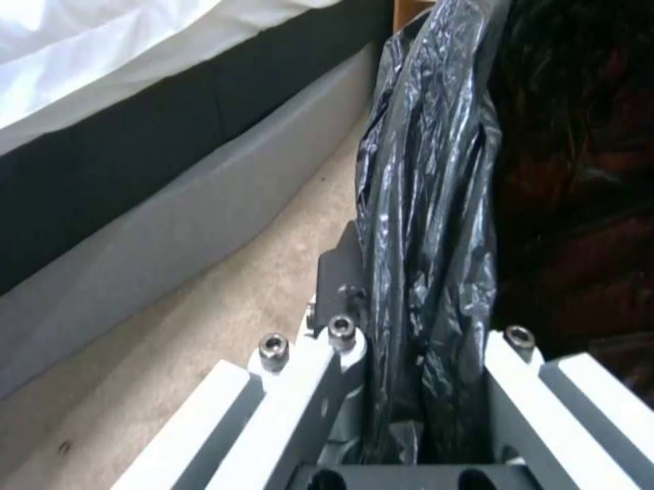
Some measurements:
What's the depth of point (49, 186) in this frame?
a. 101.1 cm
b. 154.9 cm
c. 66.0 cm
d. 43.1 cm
d. 43.1 cm
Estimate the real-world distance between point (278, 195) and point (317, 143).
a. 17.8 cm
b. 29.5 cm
a. 17.8 cm
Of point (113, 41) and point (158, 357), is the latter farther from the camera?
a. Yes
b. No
a. Yes
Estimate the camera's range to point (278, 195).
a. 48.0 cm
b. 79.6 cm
b. 79.6 cm
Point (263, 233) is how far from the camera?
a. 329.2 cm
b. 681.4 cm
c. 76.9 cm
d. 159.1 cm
c. 76.9 cm
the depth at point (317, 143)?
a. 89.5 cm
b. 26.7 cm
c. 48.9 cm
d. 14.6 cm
a. 89.5 cm
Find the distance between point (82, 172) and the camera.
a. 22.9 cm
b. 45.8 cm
b. 45.8 cm
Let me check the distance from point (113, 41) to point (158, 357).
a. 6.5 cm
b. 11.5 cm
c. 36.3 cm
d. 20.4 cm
c. 36.3 cm
